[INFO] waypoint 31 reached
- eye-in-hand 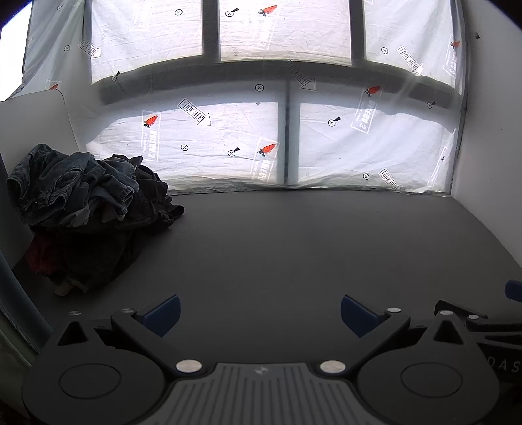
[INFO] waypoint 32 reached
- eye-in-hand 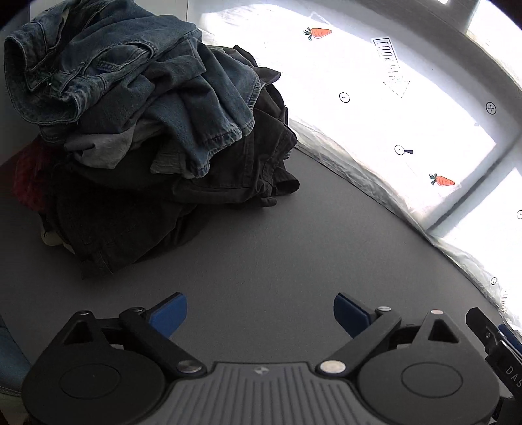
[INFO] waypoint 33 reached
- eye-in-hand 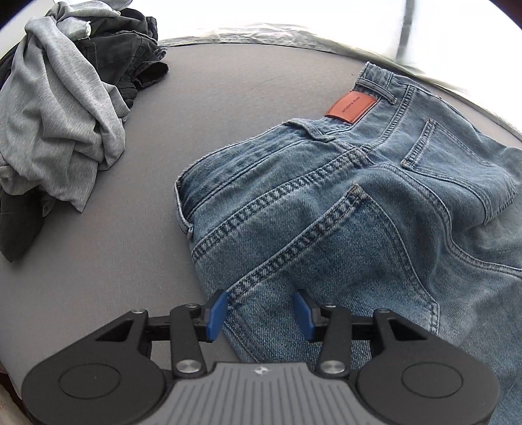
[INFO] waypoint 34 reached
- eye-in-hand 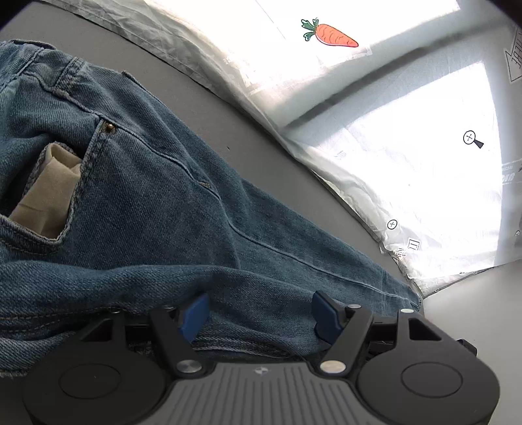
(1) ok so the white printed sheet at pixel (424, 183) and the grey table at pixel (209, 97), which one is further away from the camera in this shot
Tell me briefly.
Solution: the white printed sheet
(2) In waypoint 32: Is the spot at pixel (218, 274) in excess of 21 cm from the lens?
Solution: Yes.
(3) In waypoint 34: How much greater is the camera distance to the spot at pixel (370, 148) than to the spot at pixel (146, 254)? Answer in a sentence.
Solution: It's 20.9 cm deeper.
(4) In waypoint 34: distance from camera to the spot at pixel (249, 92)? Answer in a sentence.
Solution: Its depth is about 30.2 cm.
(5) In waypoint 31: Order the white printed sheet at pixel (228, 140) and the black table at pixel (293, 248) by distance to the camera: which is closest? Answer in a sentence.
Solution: The nearer one is the black table.
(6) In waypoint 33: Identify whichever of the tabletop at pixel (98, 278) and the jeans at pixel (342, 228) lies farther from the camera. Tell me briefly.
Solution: the tabletop
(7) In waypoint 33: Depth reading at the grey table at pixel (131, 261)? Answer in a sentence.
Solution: It's 19.1 cm away.
